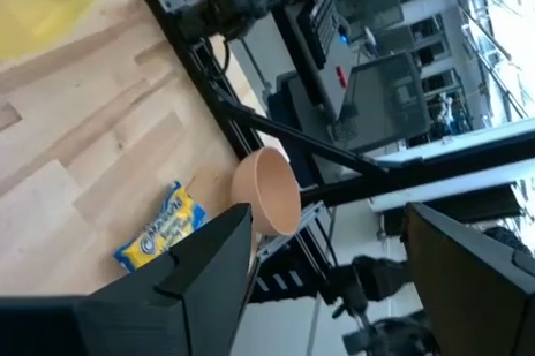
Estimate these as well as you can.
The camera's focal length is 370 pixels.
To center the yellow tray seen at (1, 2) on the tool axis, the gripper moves 29.2 cm to the left and 6.9 cm up.
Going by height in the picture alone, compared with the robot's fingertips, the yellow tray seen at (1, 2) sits higher.
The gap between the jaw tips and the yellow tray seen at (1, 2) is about 41.2 cm.
